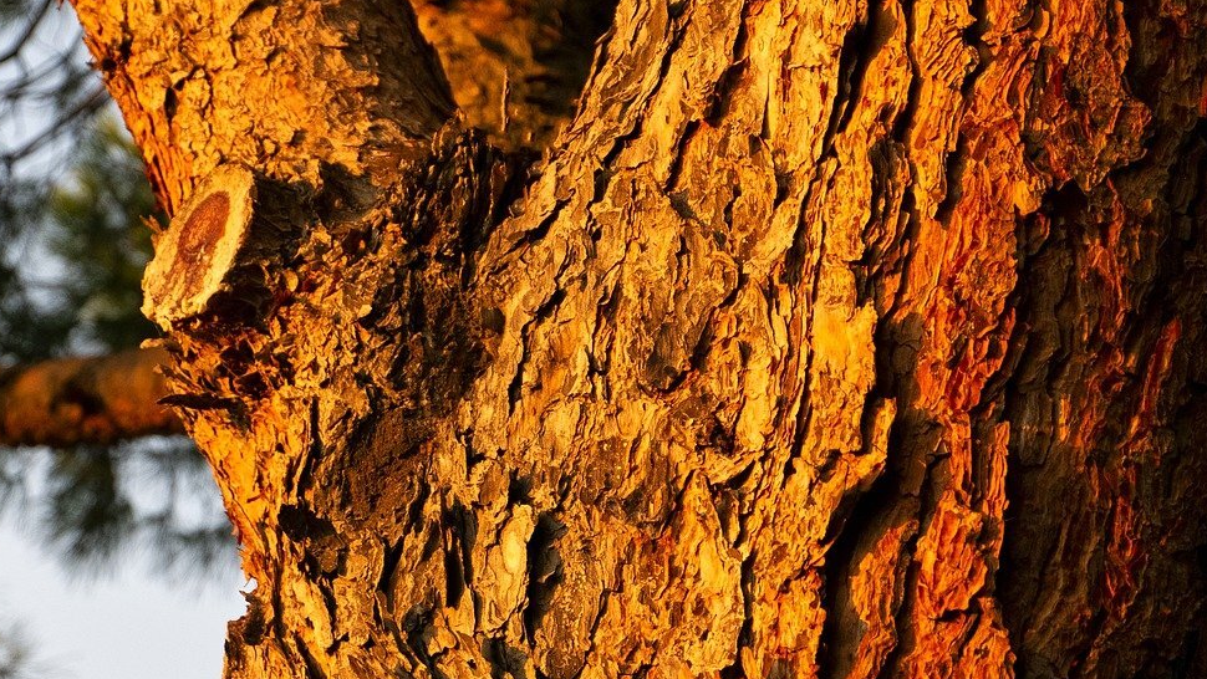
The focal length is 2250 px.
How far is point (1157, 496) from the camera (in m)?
0.92
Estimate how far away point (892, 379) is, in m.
0.91
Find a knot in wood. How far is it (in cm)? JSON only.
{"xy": [198, 248], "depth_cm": 102.5}
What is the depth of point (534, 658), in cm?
95.0
